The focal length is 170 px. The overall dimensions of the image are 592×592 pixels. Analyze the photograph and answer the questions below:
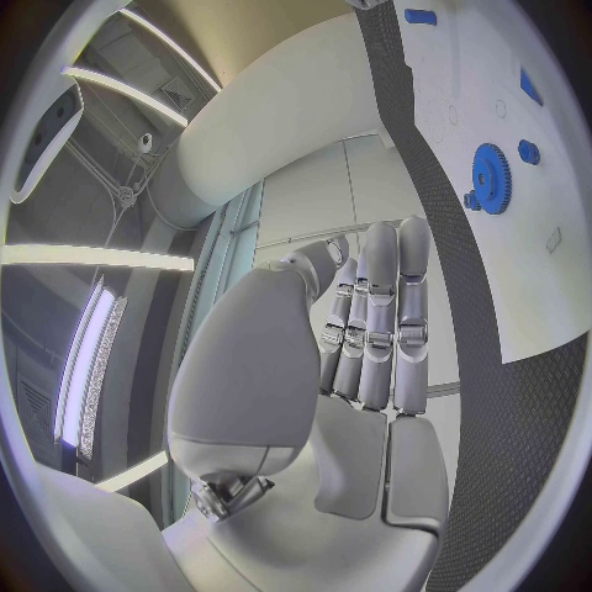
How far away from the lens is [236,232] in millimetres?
2071

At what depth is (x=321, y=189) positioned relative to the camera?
130.9cm

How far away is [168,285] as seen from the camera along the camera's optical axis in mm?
1335

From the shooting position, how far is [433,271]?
31.27 inches

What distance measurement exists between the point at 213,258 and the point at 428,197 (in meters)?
1.981

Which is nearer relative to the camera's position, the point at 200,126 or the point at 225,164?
the point at 200,126

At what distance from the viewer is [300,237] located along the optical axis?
1209 mm

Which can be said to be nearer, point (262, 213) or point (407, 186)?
point (407, 186)

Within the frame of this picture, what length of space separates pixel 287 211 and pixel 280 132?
52.2cm

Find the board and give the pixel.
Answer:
(529, 209)

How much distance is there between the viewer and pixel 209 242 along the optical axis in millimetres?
1745

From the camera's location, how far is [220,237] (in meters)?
1.930

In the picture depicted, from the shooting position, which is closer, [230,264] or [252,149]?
[252,149]

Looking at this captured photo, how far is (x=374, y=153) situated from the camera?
1.242 metres

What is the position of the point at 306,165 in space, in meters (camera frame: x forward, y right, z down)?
(1.502, 0.074, -1.067)

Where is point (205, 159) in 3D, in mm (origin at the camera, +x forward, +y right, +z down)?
(1085, -774, -913)

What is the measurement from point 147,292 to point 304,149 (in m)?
1.669

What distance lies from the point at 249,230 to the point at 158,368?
5.236 feet
